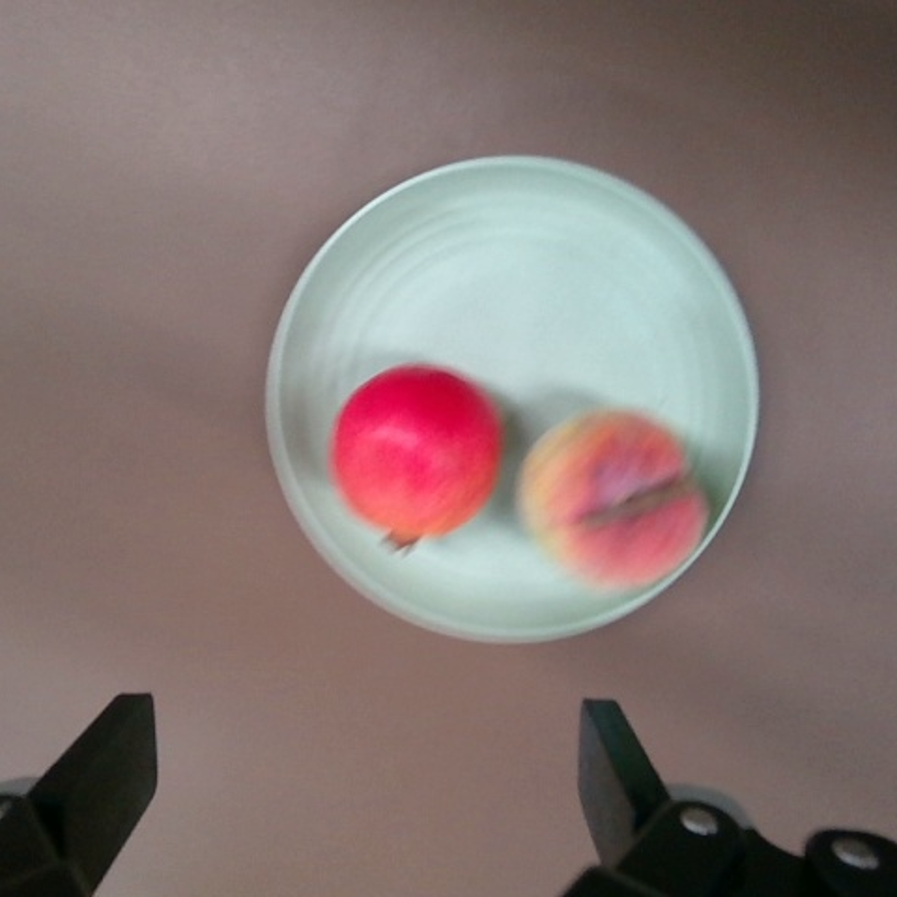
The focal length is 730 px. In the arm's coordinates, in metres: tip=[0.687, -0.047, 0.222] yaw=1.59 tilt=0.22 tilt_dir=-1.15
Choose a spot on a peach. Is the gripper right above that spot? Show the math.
Peach: pixel (613, 505)
Spot straight below the gripper: (464, 518)
Error right in the picture ≈ 0.061 m
Error up in the picture ≈ 0.011 m
Picture right, in the arm's axes = (cos(yaw), sin(yaw)) = (cos(1.59), sin(1.59)) = (-0.019, 1.000)
Picture up, in the arm's axes = (-sin(yaw), cos(yaw)) = (-1.000, -0.019)
Move = error right * picture right + error up * picture up = 0.061 * (-0.019, 1.000) + 0.011 * (-1.000, -0.019) = (-0.012, 0.061) m
Target = tip + move = (0.687, -0.047) + (-0.012, 0.061) = (0.675, 0.014) m
Length of the move = sqrt((-0.012)^2 + 0.061^2) = 0.062 m
Lined up (within 0.02 m)? 0.062 >= 0.02, so no
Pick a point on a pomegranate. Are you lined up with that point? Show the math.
Pomegranate: pixel (419, 440)
Spot straight below the gripper: (464, 518)
Error right in the picture ≈ -0.016 m
Error up in the picture ≈ 0.036 m
Picture right, in the arm's axes = (cos(yaw), sin(yaw)) = (cos(1.59), sin(1.59)) = (-0.019, 1.000)
Picture up, in the arm's axes = (-sin(yaw), cos(yaw)) = (-1.000, -0.019)
Move = error right * picture right + error up * picture up = -0.016 * (-0.019, 1.000) + 0.036 * (-1.000, -0.019) = (-0.036, -0.017) m
Target = tip + move = (0.687, -0.047) + (-0.036, -0.017) = (0.651, -0.064) m
Length of the move = sqrt((-0.036)^2 + (-0.017)^2) = 0.040 m
Lined up (within 0.02 m)? 0.040 >= 0.02, so no
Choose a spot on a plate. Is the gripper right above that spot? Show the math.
Plate: pixel (531, 275)
Spot straight below the gripper: (464, 518)
Error right in the picture ≈ 0.025 m
Error up in the picture ≈ 0.104 m
Picture right, in the arm's axes = (cos(yaw), sin(yaw)) = (cos(1.59), sin(1.59)) = (-0.019, 1.000)
Picture up, in the arm's axes = (-sin(yaw), cos(yaw)) = (-1.000, -0.019)
Move = error right * picture right + error up * picture up = 0.025 * (-0.019, 1.000) + 0.104 * (-1.000, -0.019) = (-0.104, 0.023) m
Target = tip + move = (0.687, -0.047) + (-0.104, 0.023) = (0.583, -0.024) m
Length of the move = sqrt((-0.104)^2 + 0.023^2) = 0.107 m
Lined up (within 0.02 m)? 0.107 >= 0.02, so no
